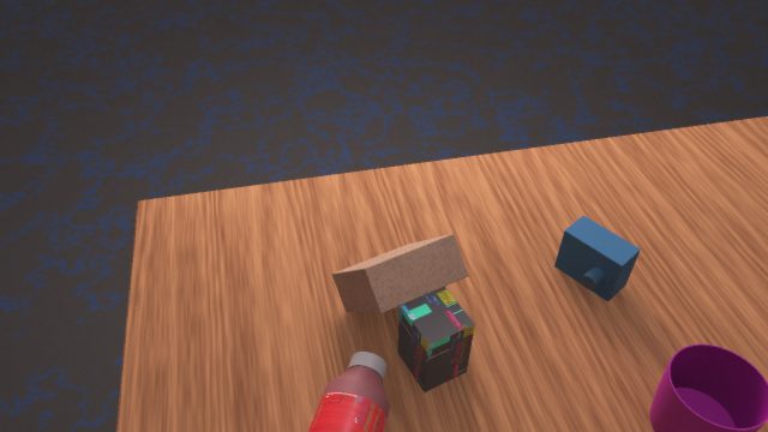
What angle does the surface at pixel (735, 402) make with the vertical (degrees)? Around 5 degrees
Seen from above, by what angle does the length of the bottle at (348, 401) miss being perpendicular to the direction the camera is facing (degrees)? Around 75 degrees
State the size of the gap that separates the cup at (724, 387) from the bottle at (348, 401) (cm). Around 20.7 centimeters
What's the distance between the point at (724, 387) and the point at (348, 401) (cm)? Around 30.2 centimeters
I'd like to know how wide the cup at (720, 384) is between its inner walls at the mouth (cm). Around 7.0 centimeters
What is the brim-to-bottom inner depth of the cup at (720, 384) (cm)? Around 5.5 centimeters
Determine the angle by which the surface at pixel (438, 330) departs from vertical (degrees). Around 90 degrees
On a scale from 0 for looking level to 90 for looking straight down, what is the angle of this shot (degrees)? Around 43 degrees
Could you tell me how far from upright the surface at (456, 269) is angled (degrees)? Around 47 degrees
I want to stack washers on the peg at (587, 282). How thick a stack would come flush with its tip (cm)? Around 1.6 centimeters
